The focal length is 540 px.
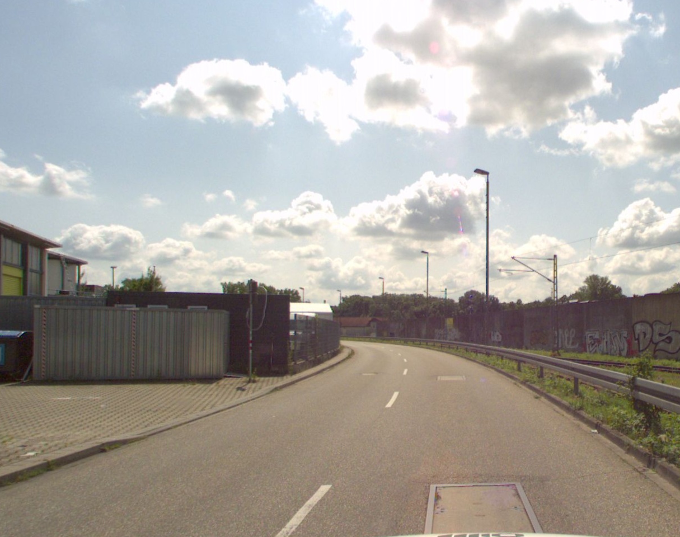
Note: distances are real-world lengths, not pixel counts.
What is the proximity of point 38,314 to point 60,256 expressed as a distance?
24.0 m

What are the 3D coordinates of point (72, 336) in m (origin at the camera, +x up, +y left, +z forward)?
(-2.10, 7.54, 18.38)

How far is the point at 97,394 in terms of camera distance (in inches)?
586

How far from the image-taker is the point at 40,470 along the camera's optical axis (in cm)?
720

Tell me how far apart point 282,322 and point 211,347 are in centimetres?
347

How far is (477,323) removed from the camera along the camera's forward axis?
214ft

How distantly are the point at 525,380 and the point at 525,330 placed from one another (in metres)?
37.7

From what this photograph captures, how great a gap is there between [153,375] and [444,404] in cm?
1062

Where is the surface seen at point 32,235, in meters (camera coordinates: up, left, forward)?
(1.44, 15.27, 33.51)

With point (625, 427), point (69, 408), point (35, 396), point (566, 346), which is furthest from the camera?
point (566, 346)

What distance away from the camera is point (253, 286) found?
22.0m

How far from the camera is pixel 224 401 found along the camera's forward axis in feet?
44.1

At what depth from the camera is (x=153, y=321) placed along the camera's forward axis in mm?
18656

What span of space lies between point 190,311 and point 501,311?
44.3m

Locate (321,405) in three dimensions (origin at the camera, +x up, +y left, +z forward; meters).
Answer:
(-2.97, 0.31, 12.12)

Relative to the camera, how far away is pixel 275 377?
19199 mm

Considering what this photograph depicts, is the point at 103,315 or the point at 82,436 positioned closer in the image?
the point at 82,436

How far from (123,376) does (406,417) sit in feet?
37.3

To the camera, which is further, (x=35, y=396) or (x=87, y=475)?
(x=35, y=396)

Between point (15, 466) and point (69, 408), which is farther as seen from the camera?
point (69, 408)

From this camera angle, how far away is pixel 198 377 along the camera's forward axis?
60.8 ft

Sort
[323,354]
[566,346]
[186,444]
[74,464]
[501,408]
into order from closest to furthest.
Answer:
[74,464] → [186,444] → [501,408] → [323,354] → [566,346]

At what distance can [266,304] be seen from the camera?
21.5m
